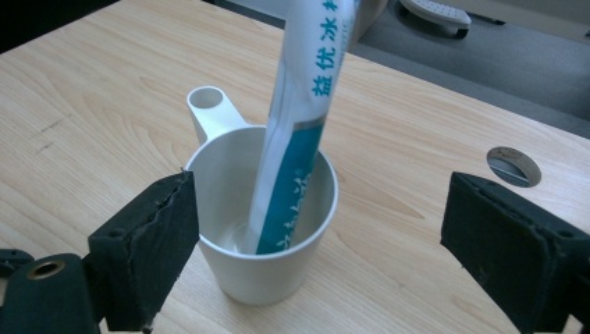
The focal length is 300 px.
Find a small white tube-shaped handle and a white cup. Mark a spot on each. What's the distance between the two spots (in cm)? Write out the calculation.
Small white tube-shaped handle: pixel (217, 118), depth: about 16.7 cm
White cup: pixel (259, 279), depth: about 14.5 cm
Gap across the image: about 8.4 cm
Depth gap = 16.7 - 14.5 = 2.2 cm
Distance = sqrt(gap across the image^2 + depth gap^2) = sqrt(8.4^2 + 2.2^2) = 8.7 cm
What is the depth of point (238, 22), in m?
0.42
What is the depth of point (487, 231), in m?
0.08
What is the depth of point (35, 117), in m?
0.29
